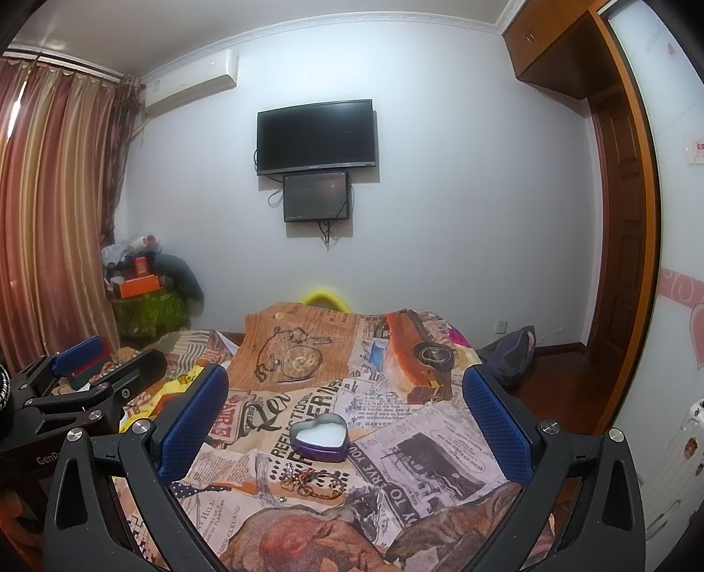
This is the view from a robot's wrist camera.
Query: What's the 3D distance the spot at pixel column 406, row 504 to the spot at pixel column 496, row 402, in m?
Result: approx 0.30 m
Query: Depth-wise, which is further back, the spot at pixel column 507, row 380 or the spot at pixel column 478, row 247?
Result: the spot at pixel column 478, row 247
Query: Is the spot at pixel column 496, row 402 more in the foreground than the spot at pixel column 127, row 276?
Result: yes
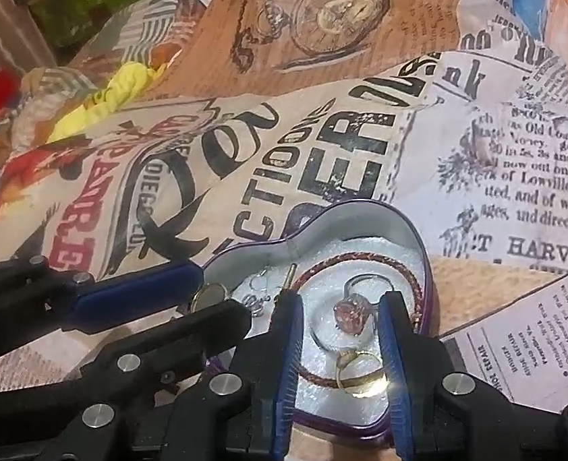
Query: What's the 3D distance the spot at pixel column 63, row 410 to the spot at pixel column 520, row 90, in m?
Result: approx 0.35 m
Query: Depth-wise, which is further back, the spot at pixel column 520, row 90 or the spot at pixel column 314, row 369?
Result: the spot at pixel column 520, row 90
Query: Is the spot at pixel column 377, row 138 more in the foreground than the spot at pixel column 21, row 38?
Result: yes
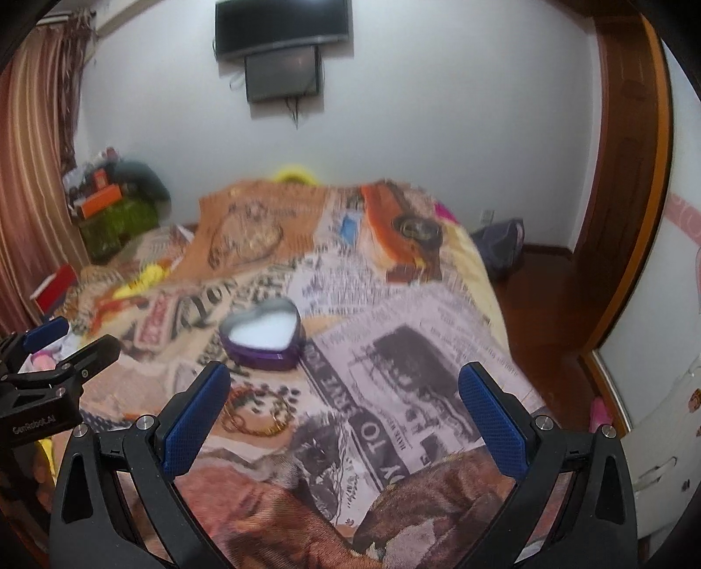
Query: What's the 3D distance the spot at pixel column 292, row 196 to the spot at pixel column 368, row 154, in m?
Result: approx 0.76 m
Query: Depth-wise, which is further back, the spot at pixel column 438, row 146 or the spot at pixel column 292, row 196?
Result: the spot at pixel column 438, row 146
Query: Is the spot at pixel column 368, row 154 more in the foreground than the spot at pixel column 370, row 101?
Result: no
